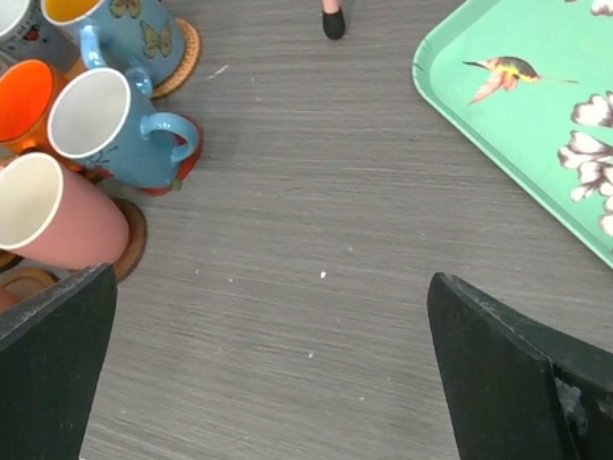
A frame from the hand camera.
Input: What's the distance to the pink cup at column 54, row 220 from the camera position? Reply in plain English.
Output: Around 43.1 cm.
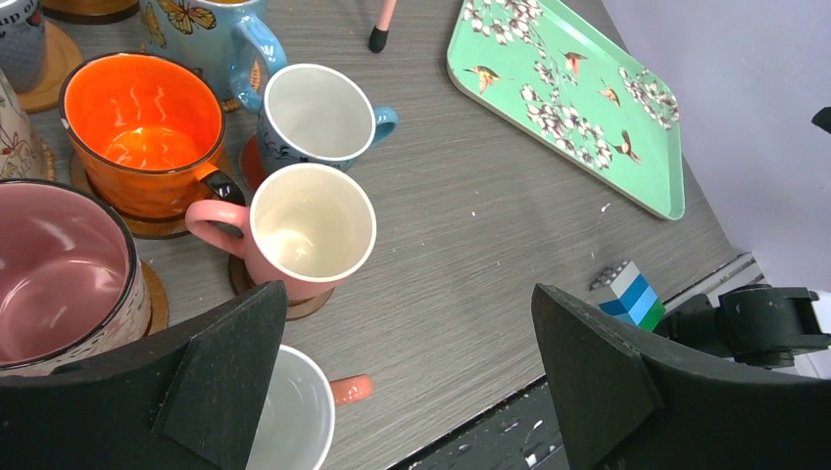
Input: What's the distance to the all-pink mug at column 304, row 245 from the camera position? Reply in plain English.
Output: Around 32.5 cm.
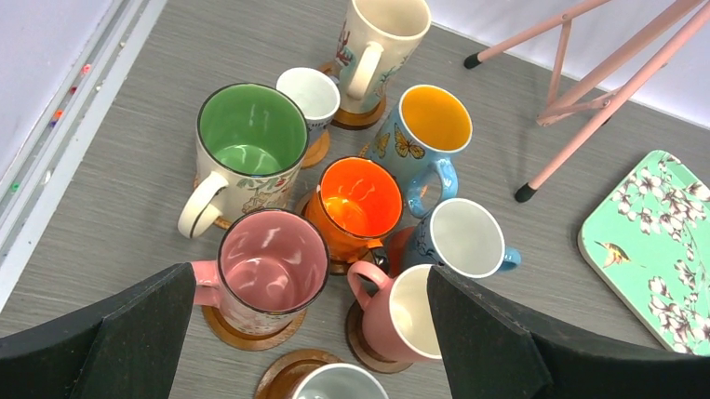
Input: What's the distance to the all-pink mug at column 263, row 279 from the camera position? Reply in plain English.
Output: Around 41.4 cm.
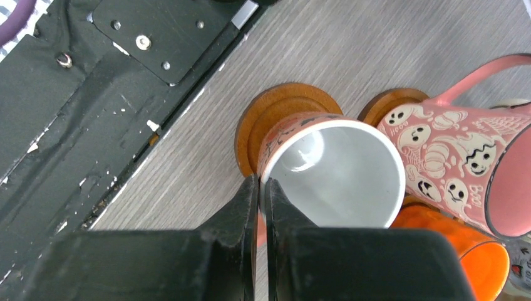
Input: What's the distance to the pink cup at column 463, row 145 from the camera position? Reply in plain English.
Output: Around 18.4 cm.
